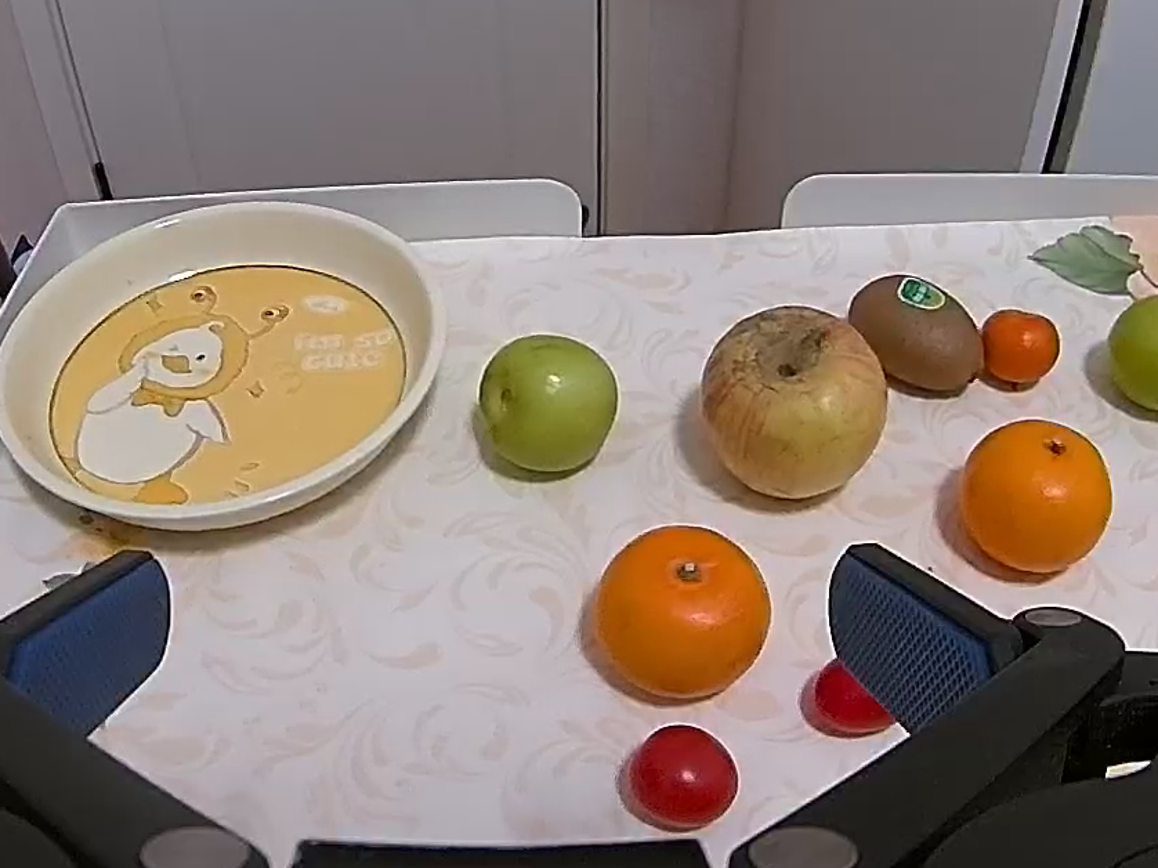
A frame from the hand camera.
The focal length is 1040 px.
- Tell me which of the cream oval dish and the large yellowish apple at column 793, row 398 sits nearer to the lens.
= large yellowish apple
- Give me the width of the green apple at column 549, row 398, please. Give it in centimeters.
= 5.3
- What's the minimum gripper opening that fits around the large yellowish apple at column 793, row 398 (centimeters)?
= 6.9
